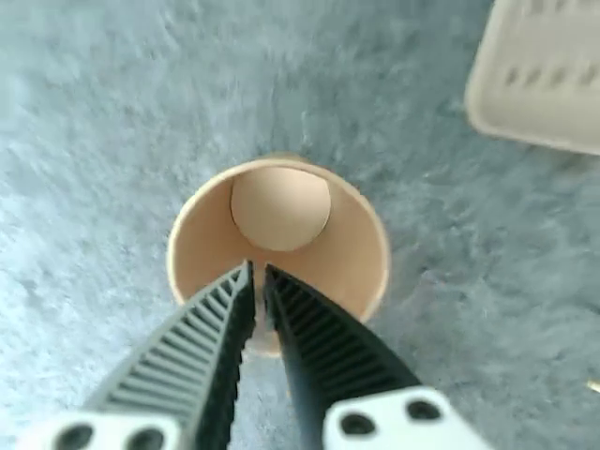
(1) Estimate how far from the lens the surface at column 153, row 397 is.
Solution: 8.4 centimetres
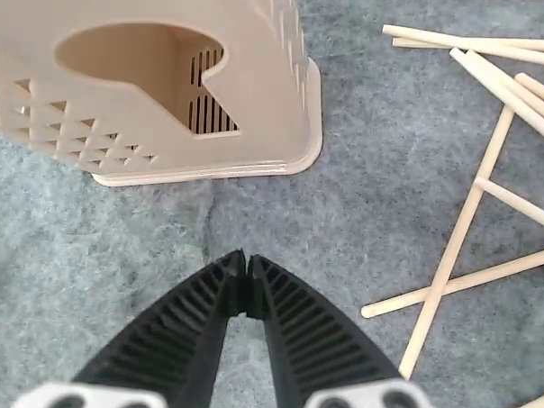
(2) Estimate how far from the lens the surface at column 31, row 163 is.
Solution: 28.1 centimetres
